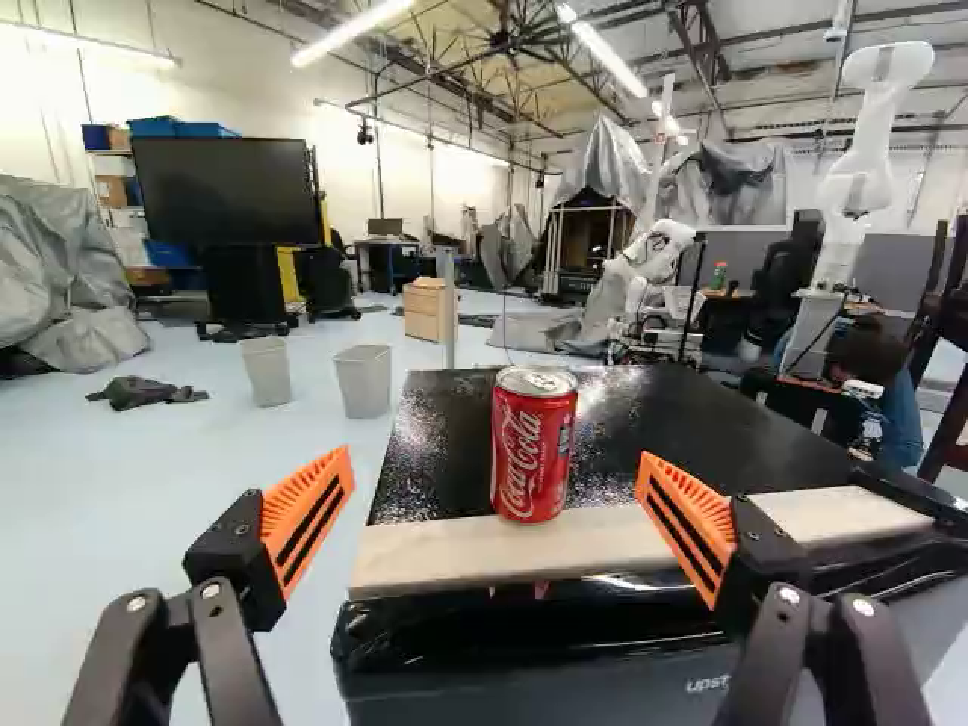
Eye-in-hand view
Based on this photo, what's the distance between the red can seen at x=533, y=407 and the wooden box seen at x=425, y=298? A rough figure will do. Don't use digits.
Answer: twelve feet
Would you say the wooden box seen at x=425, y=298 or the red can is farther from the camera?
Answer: the wooden box
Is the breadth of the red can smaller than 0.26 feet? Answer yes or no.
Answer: yes
